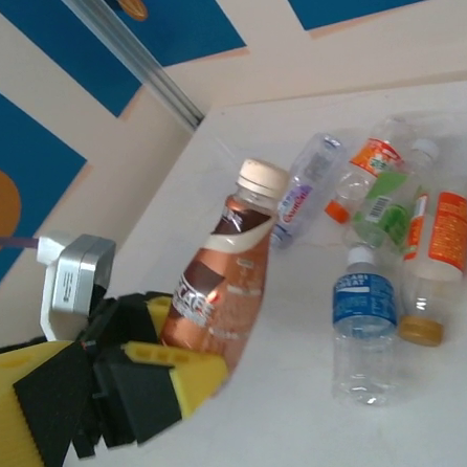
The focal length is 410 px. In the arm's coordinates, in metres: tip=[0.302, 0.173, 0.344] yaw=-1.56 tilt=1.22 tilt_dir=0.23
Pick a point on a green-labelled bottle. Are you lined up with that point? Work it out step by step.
Green-labelled bottle: at (387, 201)
Spot straight below the gripper: below the picture
Offset right in the picture: about -0.020 m
Offset up in the picture: about 0.269 m
Picture right, in the arm's axes = (cos(yaw), sin(yaw)) = (cos(-1.56), sin(-1.56)) = (0.011, -1.000)
Picture up, in the arm's axes = (-sin(yaw), cos(yaw)) = (1.000, 0.011)
Move = offset right * picture right + offset up * picture up = -0.020 * (0.011, -1.000) + 0.269 * (1.000, 0.011) = (0.269, 0.023) m
New position = tip + move = (0.302, 0.173) + (0.269, 0.023) = (0.571, 0.196) m
Distance to move = sqrt(0.269^2 + 0.023^2) = 0.270 m
Lined up (within 0.02 m)? 0.270 >= 0.02, so no
